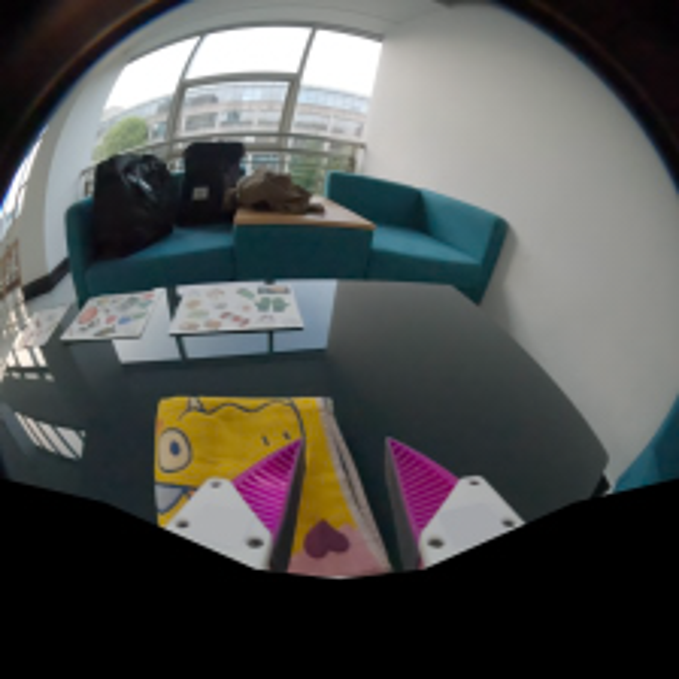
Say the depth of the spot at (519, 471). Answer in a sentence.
From the lens, the spot at (519, 471) is about 9.0 inches away.
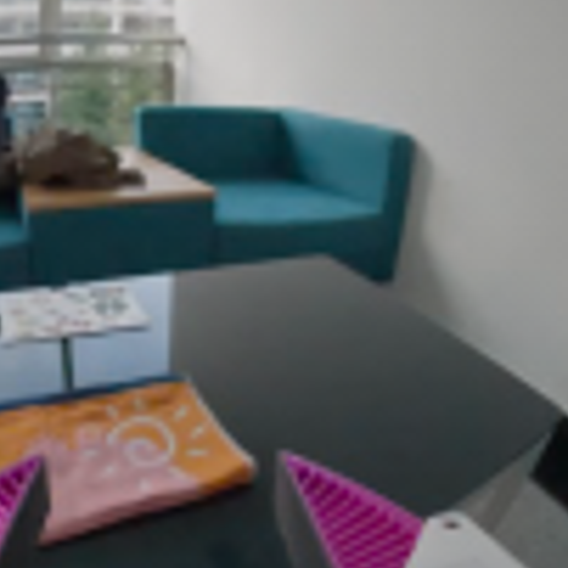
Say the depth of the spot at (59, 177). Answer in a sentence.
From the lens, the spot at (59, 177) is about 43.6 inches away.
